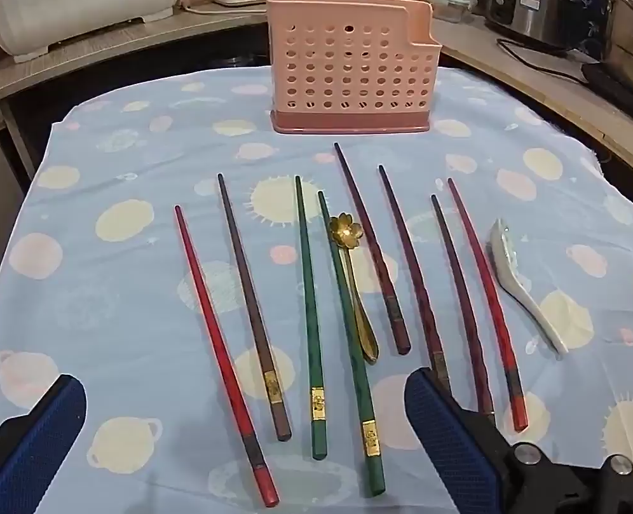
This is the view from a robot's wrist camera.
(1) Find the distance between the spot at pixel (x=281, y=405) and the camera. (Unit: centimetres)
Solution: 19.7 centimetres
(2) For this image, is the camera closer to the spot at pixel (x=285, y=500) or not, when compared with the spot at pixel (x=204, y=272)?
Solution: Yes
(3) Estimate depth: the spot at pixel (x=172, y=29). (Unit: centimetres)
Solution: 56.7 centimetres
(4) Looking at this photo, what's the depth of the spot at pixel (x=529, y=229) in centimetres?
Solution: 32.2 centimetres
